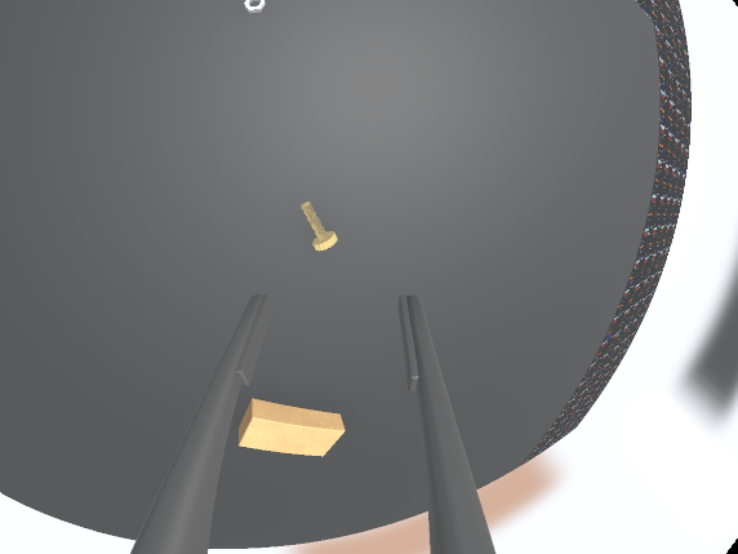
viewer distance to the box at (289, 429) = 0.212 m.
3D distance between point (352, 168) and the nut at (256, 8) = 0.111 m.
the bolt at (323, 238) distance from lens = 0.161 m.
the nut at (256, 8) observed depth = 0.094 m.
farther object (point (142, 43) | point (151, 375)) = Point (151, 375).
